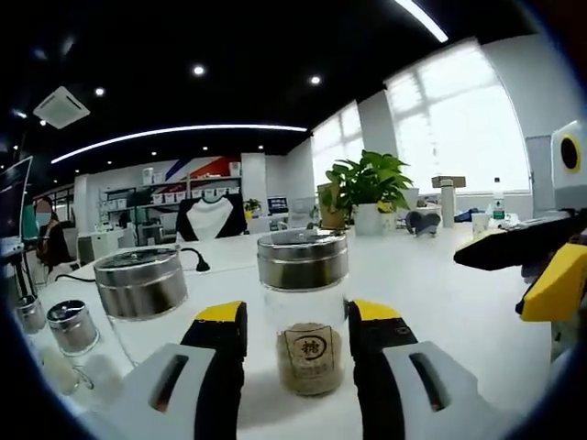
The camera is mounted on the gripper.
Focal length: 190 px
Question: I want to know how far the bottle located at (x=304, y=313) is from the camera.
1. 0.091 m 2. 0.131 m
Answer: 1

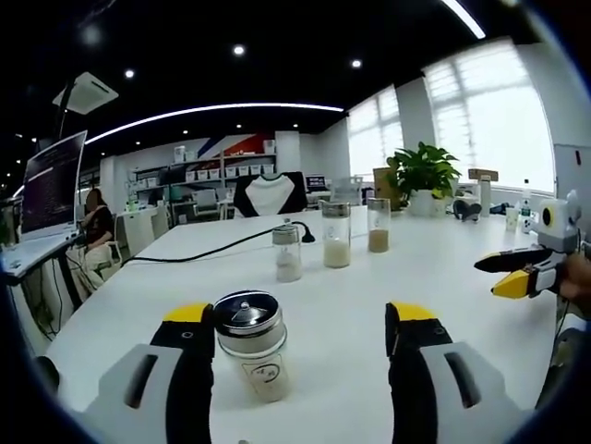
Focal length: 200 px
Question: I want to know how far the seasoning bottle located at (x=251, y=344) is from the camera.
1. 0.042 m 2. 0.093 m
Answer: 2

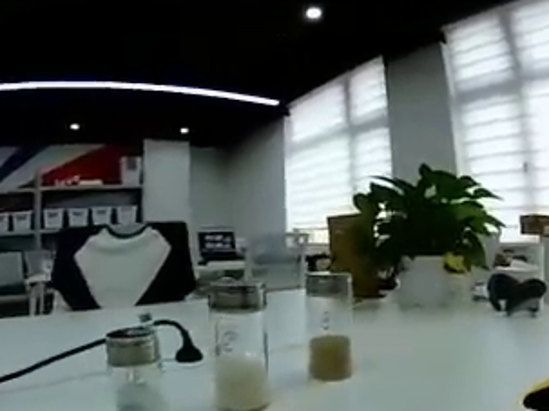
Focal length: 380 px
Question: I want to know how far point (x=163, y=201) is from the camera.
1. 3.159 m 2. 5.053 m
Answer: 2

